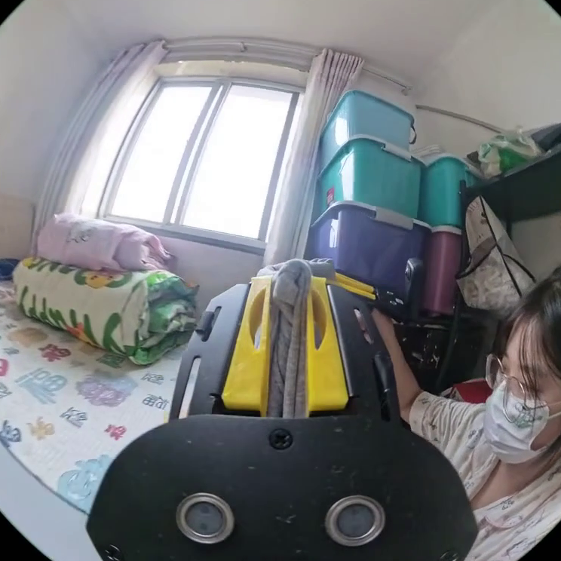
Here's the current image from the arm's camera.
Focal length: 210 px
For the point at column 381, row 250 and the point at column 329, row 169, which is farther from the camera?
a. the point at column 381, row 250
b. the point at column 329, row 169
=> b.
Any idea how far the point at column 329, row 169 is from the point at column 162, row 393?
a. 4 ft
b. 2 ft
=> a.
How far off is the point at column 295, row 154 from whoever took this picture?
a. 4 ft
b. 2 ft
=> a.
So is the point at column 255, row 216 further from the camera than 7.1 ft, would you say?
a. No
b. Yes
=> a.
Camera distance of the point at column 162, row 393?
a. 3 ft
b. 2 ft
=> b.
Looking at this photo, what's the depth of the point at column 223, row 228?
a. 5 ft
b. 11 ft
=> a.
